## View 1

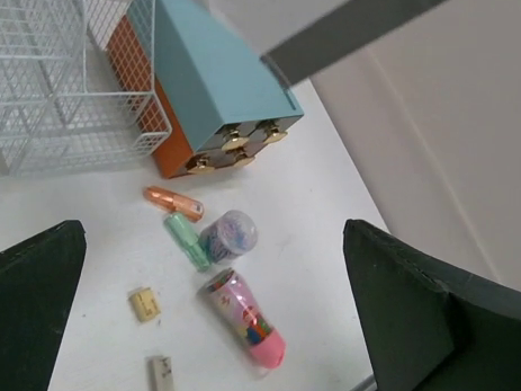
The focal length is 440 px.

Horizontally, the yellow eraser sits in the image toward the left.
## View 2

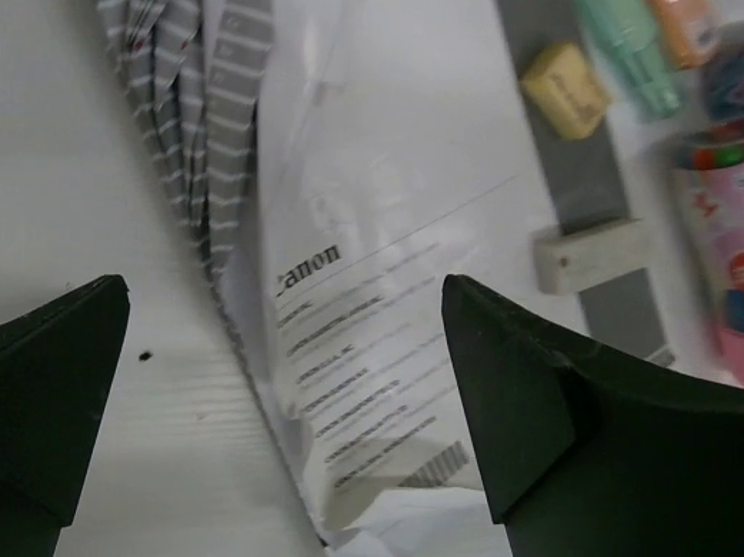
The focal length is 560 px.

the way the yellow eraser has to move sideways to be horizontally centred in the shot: left.
